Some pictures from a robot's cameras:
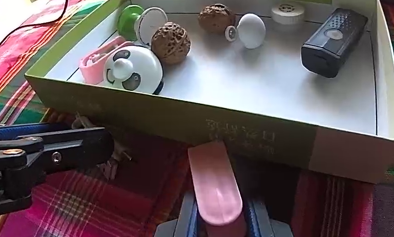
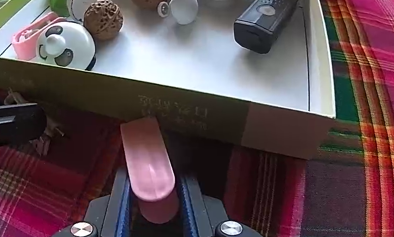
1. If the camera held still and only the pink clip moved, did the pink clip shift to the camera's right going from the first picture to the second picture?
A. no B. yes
A.
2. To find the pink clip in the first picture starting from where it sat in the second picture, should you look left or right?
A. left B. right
B.
